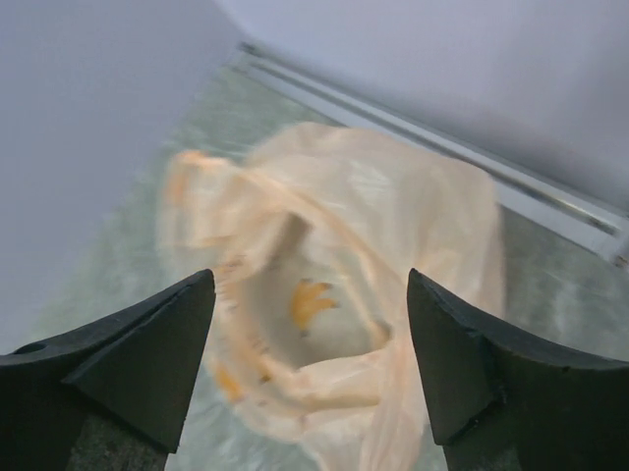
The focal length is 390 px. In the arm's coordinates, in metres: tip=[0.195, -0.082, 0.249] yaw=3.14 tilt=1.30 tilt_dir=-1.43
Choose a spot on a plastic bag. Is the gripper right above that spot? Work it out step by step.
Plastic bag: pixel (324, 211)
Where the gripper would land: (448, 345)
Gap right in the image ≈ -0.066 m
Gap up in the image ≈ 0.102 m
Image right, in the arm's axes = (cos(yaw), sin(yaw)) = (cos(3.14), sin(3.14)) = (-1.000, 0.002)
Image up, in the arm's axes = (-sin(yaw), cos(yaw)) = (-0.002, -1.000)
Move = gap right × image right + gap up × image up = -0.066 × (-1.000, 0.002) + 0.102 × (-0.002, -1.000) = (0.066, -0.102) m
Goal = tip + move = (0.195, -0.082) + (0.066, -0.102) = (0.261, -0.184) m
Distance to move = √(0.066² + (-0.102)²) = 0.121 m
Lined up (within 0.02 m)? 0.121 ≥ 0.02, so no
